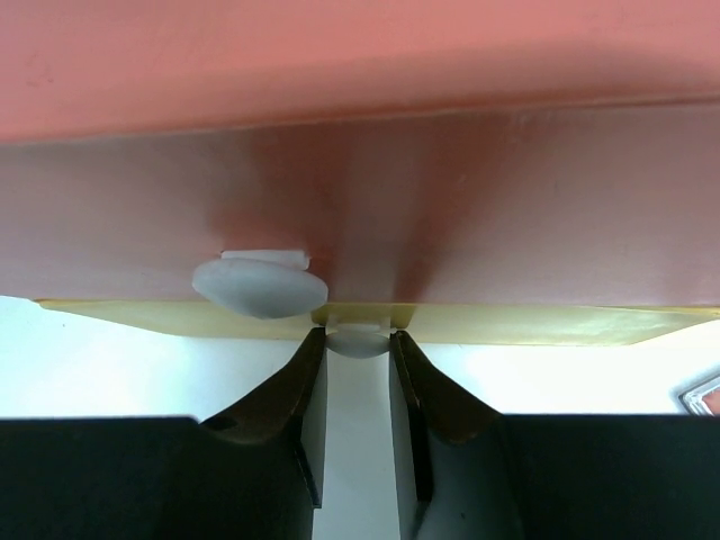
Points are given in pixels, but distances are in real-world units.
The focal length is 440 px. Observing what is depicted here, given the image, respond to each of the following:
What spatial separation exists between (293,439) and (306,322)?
78 millimetres

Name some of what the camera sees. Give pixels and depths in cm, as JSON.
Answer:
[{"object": "drawer knob", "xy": [358, 341], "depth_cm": 13.9}]

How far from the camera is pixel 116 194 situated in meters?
0.06

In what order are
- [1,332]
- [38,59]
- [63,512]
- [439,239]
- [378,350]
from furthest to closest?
[1,332], [378,350], [439,239], [38,59], [63,512]

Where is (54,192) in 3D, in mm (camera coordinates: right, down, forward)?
(-45, -12, 63)

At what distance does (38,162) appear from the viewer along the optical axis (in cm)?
5.6

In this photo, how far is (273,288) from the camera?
0.265 feet

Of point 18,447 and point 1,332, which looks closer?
point 18,447

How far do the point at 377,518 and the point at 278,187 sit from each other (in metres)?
0.14

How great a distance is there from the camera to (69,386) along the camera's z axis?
0.20 m

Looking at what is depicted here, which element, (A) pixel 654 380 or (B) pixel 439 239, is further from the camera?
(A) pixel 654 380

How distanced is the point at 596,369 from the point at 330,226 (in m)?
0.14

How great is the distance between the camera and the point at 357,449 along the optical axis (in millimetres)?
168

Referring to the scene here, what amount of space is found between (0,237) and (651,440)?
103 mm

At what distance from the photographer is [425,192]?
0.06 meters

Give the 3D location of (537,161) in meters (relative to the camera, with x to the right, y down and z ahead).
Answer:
(0.020, -0.013, 0.051)

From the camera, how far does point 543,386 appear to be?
0.534 feet

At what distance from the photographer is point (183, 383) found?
18.8 cm
